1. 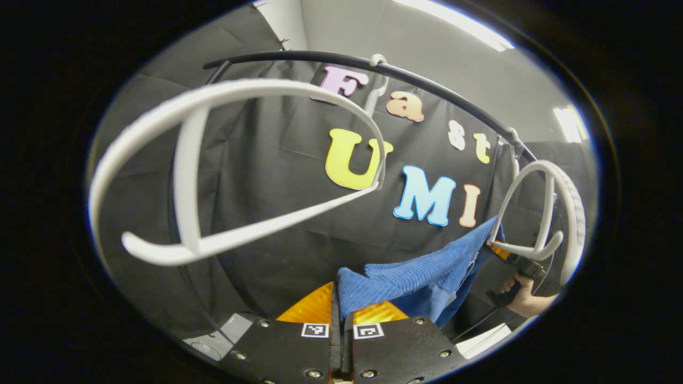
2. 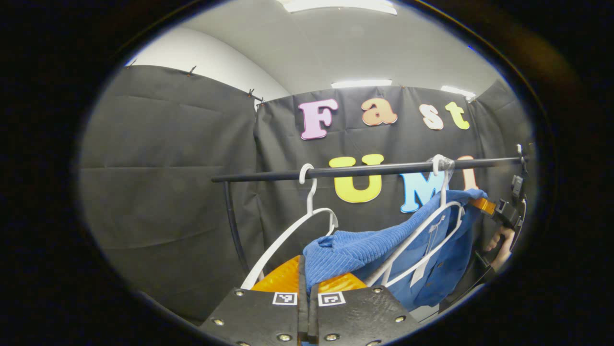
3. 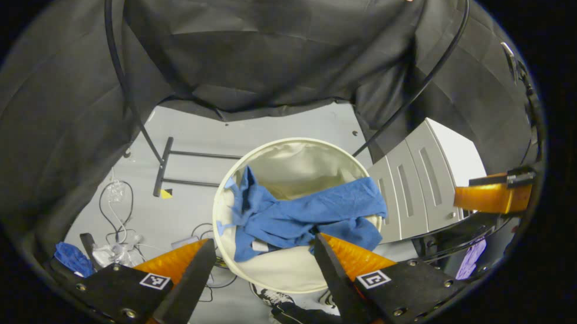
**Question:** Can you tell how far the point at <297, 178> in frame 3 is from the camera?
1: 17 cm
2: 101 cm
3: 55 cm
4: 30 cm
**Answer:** 3

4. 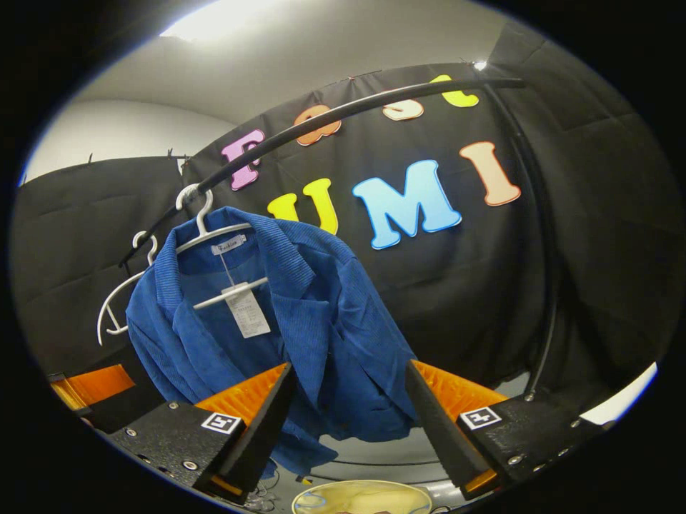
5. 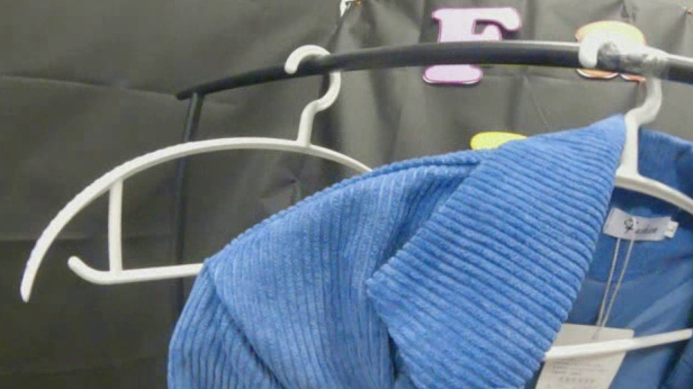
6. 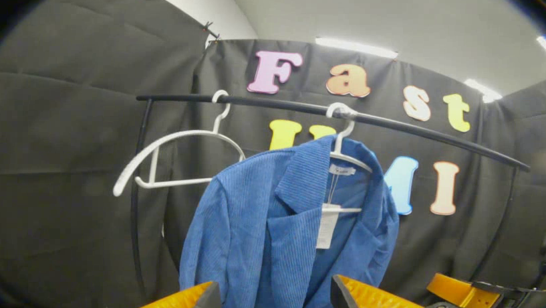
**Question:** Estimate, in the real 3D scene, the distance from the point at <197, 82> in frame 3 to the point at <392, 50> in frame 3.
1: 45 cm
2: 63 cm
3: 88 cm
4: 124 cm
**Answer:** 4

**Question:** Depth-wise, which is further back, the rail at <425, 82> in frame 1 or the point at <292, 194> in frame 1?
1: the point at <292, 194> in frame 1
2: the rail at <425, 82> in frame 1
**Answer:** 1

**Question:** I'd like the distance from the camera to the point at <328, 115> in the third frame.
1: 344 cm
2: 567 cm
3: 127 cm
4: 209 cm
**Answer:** 3

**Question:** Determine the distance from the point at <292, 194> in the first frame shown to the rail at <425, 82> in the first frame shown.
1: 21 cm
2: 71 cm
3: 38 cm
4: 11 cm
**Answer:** 2

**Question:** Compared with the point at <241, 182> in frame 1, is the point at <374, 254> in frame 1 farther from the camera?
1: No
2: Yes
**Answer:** 2

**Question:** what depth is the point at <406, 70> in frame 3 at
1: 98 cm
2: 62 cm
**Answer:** 1

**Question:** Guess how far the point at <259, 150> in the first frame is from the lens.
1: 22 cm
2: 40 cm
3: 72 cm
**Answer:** 3

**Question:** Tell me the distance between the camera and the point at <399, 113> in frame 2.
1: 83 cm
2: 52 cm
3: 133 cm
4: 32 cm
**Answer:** 1

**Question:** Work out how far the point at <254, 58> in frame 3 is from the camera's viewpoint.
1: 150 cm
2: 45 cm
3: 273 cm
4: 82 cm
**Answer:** 4

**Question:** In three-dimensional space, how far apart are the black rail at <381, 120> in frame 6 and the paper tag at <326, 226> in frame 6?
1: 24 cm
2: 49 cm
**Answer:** 1

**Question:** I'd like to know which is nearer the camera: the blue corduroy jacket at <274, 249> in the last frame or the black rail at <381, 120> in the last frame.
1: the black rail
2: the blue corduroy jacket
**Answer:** 2

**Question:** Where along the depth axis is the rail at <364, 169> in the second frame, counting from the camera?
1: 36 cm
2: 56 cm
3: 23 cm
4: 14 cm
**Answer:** 3

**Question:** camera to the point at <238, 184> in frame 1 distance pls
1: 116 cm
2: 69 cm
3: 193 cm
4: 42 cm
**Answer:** 2

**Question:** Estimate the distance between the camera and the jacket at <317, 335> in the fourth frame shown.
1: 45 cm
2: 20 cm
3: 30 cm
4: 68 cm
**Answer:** 3

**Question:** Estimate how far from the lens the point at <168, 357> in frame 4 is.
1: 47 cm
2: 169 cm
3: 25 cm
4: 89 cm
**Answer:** 3

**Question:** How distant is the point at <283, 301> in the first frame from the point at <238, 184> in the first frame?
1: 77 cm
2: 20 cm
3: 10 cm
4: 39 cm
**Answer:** 1

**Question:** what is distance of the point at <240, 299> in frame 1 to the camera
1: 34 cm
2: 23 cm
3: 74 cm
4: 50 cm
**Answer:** 3

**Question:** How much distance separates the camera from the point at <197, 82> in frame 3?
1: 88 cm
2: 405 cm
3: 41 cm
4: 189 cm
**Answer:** 1

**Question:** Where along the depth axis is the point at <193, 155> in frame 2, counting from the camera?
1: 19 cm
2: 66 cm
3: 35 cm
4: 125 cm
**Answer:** 2

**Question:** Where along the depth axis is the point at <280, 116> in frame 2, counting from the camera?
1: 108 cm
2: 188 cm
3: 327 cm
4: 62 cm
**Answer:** 1

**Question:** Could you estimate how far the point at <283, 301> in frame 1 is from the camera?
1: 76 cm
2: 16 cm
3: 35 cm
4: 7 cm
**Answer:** 1

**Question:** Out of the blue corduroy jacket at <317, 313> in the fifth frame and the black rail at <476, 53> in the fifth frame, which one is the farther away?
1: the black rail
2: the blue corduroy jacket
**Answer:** 1

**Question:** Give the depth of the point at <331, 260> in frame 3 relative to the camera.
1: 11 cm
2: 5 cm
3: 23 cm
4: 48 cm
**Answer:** 1

